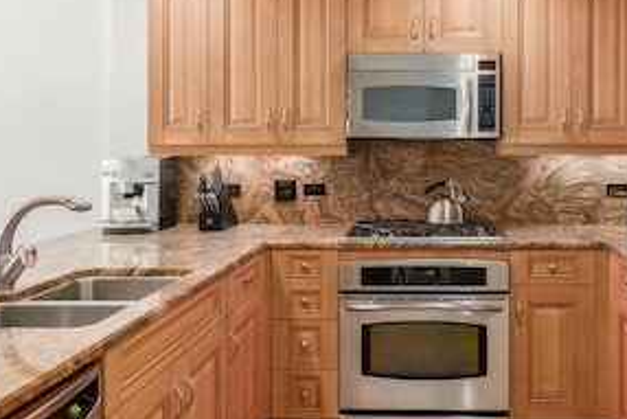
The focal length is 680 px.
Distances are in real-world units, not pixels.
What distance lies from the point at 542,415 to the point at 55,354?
7.28 ft

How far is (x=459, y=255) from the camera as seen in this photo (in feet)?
9.93

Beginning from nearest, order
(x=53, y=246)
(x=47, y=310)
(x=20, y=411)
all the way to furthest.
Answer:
1. (x=20, y=411)
2. (x=47, y=310)
3. (x=53, y=246)

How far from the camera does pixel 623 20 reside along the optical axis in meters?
3.05

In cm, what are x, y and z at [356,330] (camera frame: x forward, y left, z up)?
(315, -21, -53)

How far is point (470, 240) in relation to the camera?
3.04 metres

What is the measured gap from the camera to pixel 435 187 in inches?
140

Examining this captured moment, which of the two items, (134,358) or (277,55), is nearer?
(134,358)

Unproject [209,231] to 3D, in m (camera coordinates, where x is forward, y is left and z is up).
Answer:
(3.57, 0.49, -0.10)

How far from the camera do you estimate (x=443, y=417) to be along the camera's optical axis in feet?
10.2

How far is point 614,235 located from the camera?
120 inches

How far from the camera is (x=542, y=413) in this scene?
9.88 ft

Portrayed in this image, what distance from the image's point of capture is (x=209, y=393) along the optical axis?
245 centimetres

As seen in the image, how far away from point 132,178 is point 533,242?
1956 millimetres

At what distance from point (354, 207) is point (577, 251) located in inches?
49.0

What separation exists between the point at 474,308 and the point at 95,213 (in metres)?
2.21

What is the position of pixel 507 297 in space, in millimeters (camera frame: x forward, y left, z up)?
(2997, -872, -389)

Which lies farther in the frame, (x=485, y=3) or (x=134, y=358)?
(x=485, y=3)

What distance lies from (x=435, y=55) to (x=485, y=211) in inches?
35.7

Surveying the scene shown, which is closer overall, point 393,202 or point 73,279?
point 73,279

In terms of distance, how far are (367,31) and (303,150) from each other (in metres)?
0.67

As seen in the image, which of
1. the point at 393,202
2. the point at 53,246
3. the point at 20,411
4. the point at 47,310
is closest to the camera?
the point at 20,411

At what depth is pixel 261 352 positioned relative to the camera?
3.14 m
